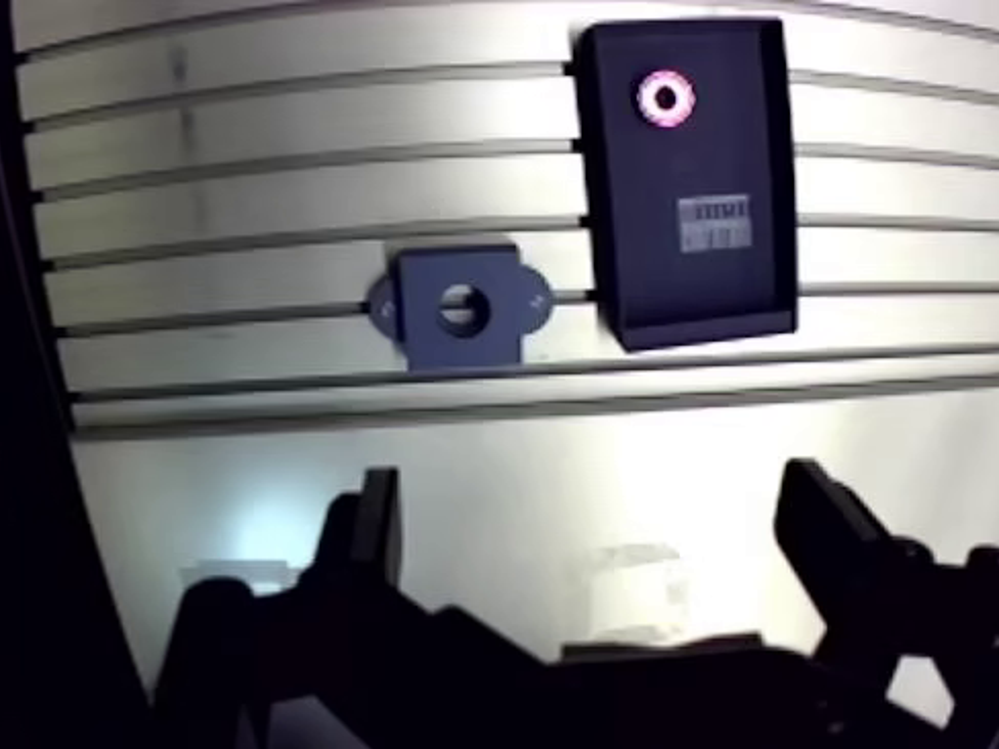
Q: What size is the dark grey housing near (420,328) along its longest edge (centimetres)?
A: 12.2 centimetres
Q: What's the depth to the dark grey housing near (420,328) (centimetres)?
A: 49.5 centimetres
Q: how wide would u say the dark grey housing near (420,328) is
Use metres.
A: 0.080 metres
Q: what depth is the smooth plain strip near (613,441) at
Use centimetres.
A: 54.2 centimetres
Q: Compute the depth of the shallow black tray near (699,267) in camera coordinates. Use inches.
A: 19.7 inches
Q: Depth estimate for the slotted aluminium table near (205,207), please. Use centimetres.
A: 48.8 centimetres
